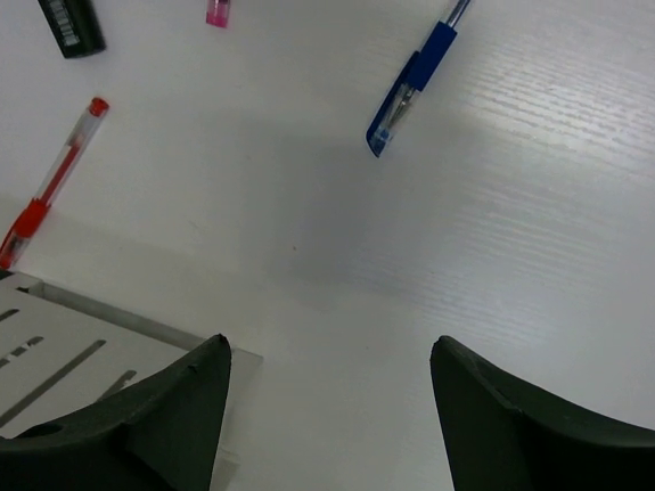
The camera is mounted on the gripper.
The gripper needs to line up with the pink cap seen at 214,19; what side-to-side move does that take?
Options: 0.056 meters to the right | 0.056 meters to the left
0.056 meters to the left

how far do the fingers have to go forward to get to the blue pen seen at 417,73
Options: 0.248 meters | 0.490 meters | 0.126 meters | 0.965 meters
0.126 meters

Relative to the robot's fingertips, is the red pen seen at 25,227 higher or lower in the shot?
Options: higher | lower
higher

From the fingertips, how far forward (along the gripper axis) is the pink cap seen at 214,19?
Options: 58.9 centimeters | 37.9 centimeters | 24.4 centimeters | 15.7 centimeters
15.7 centimeters

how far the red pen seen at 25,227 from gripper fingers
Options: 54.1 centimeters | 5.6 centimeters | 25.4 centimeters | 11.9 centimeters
25.4 centimeters

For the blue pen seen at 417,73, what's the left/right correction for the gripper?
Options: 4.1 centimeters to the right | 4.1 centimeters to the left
4.1 centimeters to the right

